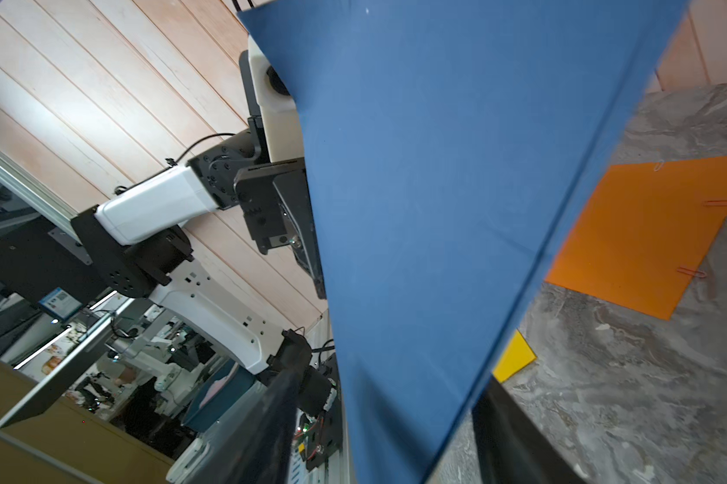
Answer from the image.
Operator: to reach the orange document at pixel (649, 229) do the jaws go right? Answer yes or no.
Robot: yes
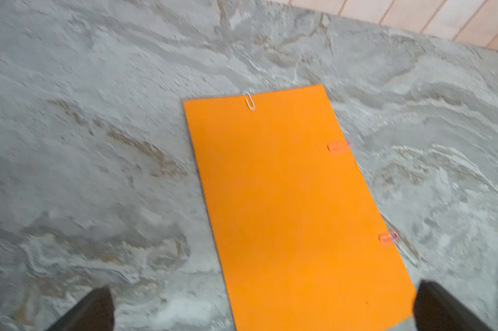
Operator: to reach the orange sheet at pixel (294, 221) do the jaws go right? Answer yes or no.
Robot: yes
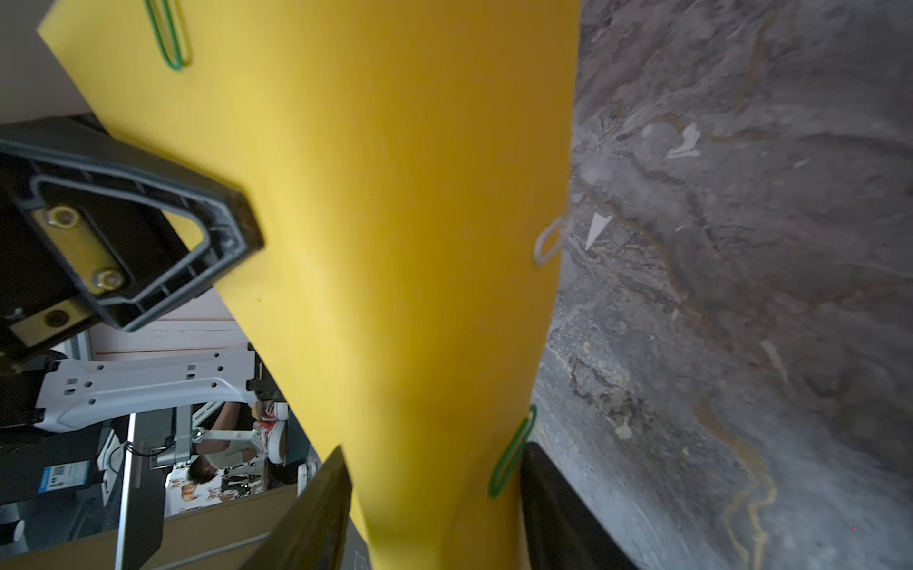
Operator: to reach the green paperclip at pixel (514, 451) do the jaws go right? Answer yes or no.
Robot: yes
